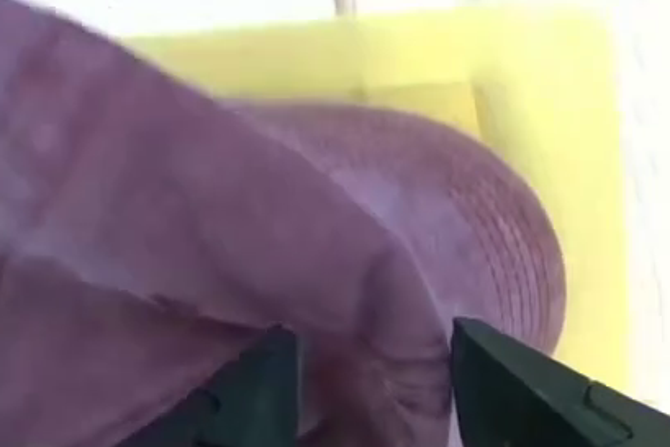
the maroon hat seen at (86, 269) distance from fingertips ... 69 mm
